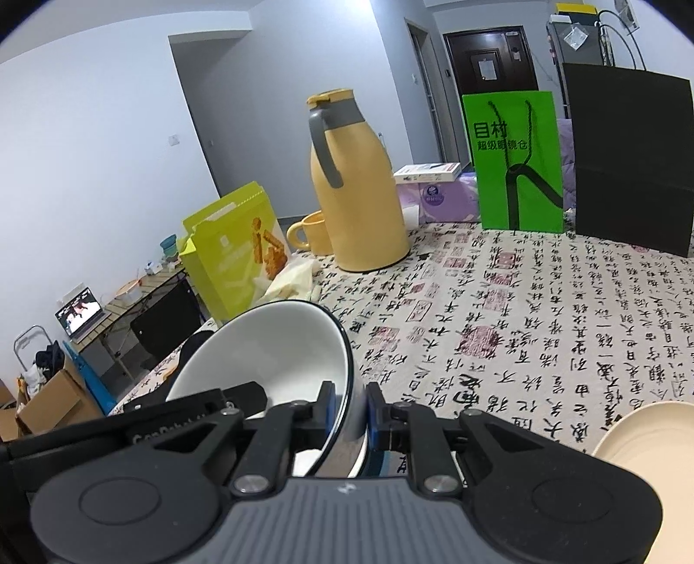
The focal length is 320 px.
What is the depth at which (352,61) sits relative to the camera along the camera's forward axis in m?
2.261

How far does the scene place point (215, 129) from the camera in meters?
3.399

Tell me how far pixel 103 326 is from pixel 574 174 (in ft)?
7.324

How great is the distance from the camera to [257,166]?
11.451 ft

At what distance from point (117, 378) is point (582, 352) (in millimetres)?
2353

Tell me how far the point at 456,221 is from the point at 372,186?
259mm

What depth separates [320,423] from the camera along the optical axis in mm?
95

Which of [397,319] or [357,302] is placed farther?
[357,302]

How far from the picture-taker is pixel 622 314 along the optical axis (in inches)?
12.15

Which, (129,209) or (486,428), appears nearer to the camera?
(486,428)

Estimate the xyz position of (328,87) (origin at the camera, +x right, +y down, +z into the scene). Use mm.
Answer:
(-188, -2152, 2532)

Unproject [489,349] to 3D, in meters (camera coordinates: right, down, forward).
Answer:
(0.160, 0.041, 0.342)

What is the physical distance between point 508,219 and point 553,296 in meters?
0.252

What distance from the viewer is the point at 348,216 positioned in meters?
0.521

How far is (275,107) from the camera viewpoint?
9.497ft

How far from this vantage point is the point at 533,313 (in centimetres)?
36.6

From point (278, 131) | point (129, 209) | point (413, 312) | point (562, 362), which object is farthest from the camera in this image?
point (278, 131)
